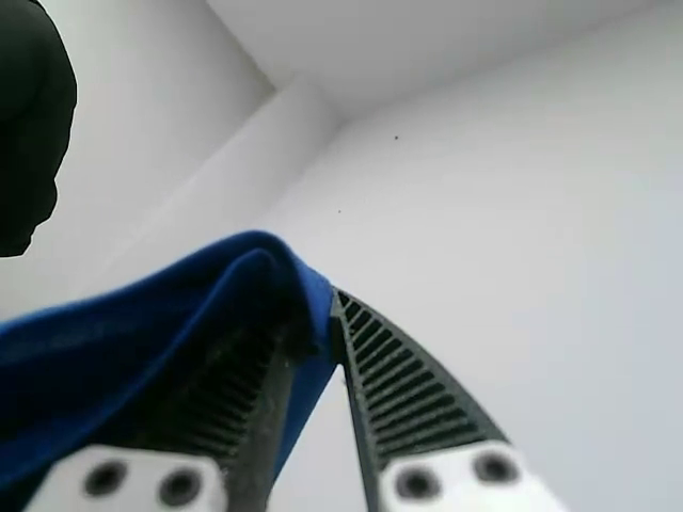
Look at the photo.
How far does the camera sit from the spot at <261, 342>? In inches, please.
About 4.5 inches.

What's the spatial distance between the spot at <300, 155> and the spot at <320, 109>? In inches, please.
About 5.1 inches.

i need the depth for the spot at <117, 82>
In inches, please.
About 41.6 inches.

